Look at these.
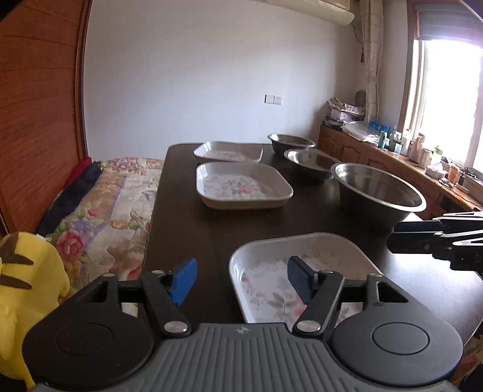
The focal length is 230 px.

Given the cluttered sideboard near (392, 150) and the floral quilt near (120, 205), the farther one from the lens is the cluttered sideboard.
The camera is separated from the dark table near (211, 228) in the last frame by 26 centimetres.
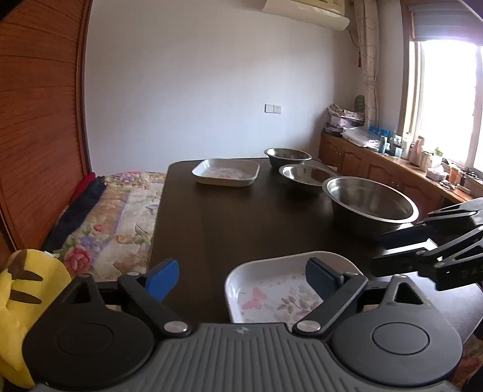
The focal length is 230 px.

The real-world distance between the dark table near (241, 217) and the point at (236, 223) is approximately 2 centimetres.
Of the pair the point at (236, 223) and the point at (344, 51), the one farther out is the point at (344, 51).
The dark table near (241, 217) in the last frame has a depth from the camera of 35 centimetres.
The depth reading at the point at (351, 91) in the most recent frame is 192 centimetres.
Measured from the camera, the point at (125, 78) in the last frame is 149 centimetres away.
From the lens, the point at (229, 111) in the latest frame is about 186 centimetres away.
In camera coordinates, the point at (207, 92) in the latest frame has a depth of 174 centimetres.
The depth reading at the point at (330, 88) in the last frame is 189 centimetres.
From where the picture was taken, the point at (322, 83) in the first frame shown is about 185 centimetres away.
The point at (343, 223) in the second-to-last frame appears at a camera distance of 29 centimetres.
